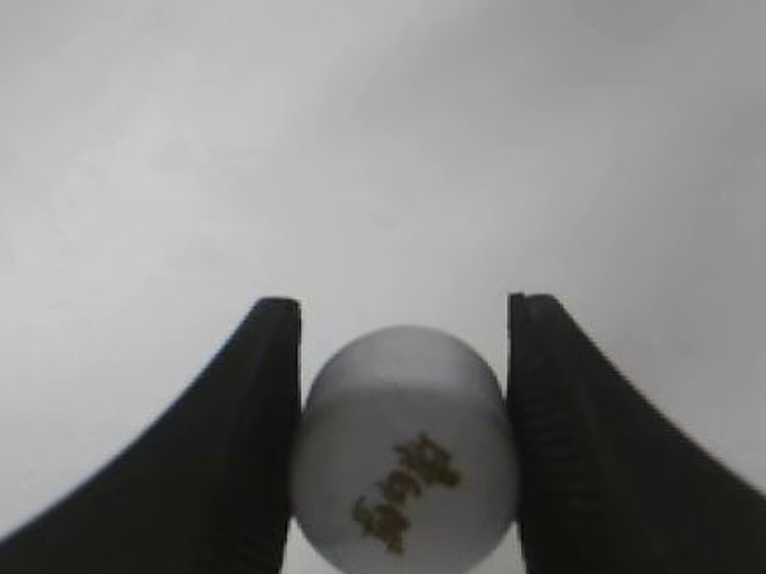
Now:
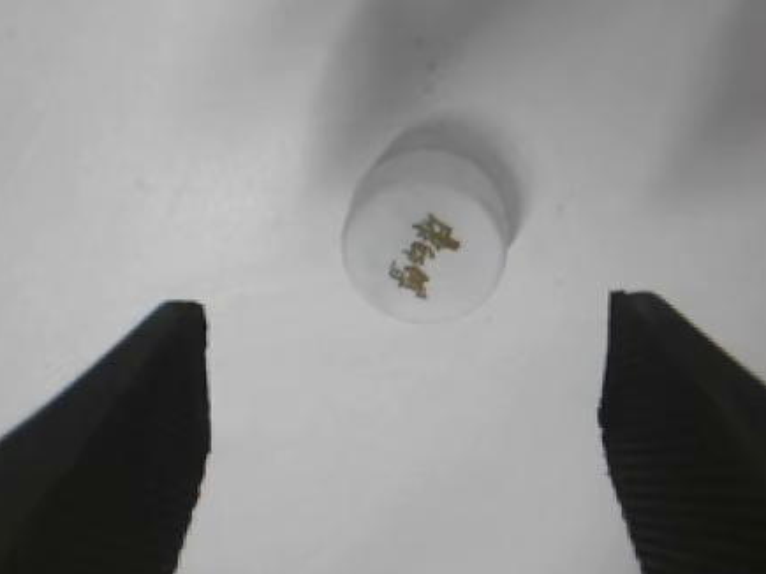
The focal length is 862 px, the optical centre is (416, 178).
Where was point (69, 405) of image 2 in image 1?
on the gripper
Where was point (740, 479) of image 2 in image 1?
on the gripper
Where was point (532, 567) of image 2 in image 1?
hidden
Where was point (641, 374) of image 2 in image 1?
on the gripper
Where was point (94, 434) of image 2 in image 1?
on the gripper
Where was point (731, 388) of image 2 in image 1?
on the gripper
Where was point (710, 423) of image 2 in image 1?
on the gripper
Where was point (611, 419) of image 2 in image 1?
on the gripper
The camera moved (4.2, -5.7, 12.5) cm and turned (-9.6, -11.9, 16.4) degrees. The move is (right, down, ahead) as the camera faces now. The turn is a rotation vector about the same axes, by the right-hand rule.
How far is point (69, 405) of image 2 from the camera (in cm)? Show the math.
In image 1: it moves with the camera, so can't triangulate
Estimated depth: about 8.9 cm
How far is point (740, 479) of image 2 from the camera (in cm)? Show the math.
In image 1: it moves with the camera, so can't triangulate
Estimated depth: about 7.7 cm
